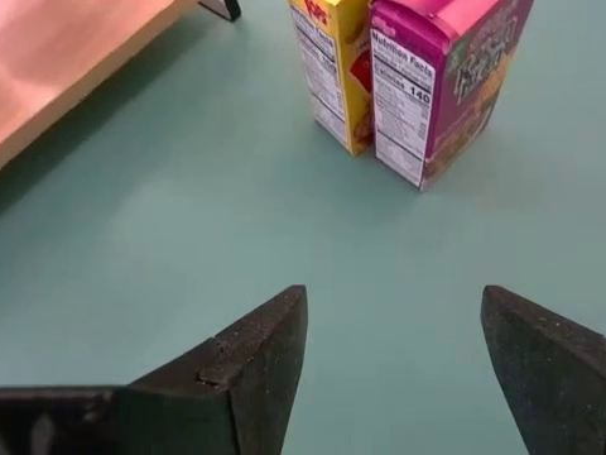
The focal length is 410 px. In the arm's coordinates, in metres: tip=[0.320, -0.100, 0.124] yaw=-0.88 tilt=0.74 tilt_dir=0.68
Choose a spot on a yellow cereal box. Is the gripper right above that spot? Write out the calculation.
Yellow cereal box: pixel (331, 20)
Going straight down, the gripper lands at: (375, 354)
Gap right in the picture ≈ -0.022 m
Gap up in the picture ≈ 0.129 m
Picture right, in the arm's axes = (cos(yaw), sin(yaw)) = (cos(-0.88), sin(-0.88)) = (0.637, -0.771)
Picture up, in the arm's axes = (-sin(yaw), cos(yaw)) = (0.771, 0.637)
Move = gap right · picture right + gap up · picture up = -0.022 · (0.637, -0.771) + 0.129 · (0.771, 0.637) = (0.085, 0.099) m
Target = tip + move = (0.320, -0.100) + (0.085, 0.099) = (0.405, -0.001) m
Length of the move = √(0.085² + 0.099²) = 0.130 m
Lined up (within 0.02 m)? 0.130 ≥ 0.02, so no
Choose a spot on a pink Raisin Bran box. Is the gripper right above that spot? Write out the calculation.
Pink Raisin Bran box: pixel (443, 39)
Going straight down, the gripper lands at: (375, 354)
Gap right in the picture ≈ 0.022 m
Gap up in the picture ≈ 0.101 m
Picture right, in the arm's axes = (cos(yaw), sin(yaw)) = (cos(-0.88), sin(-0.88)) = (0.637, -0.771)
Picture up, in the arm's axes = (-sin(yaw), cos(yaw)) = (0.771, 0.637)
Move = gap right · picture right + gap up · picture up = 0.022 · (0.637, -0.771) + 0.101 · (0.771, 0.637) = (0.092, 0.047) m
Target = tip + move = (0.320, -0.100) + (0.092, 0.047) = (0.412, -0.053) m
Length of the move = √(0.092² + 0.047²) = 0.103 m
Lined up (within 0.02 m)? 0.103 ≥ 0.02, so no
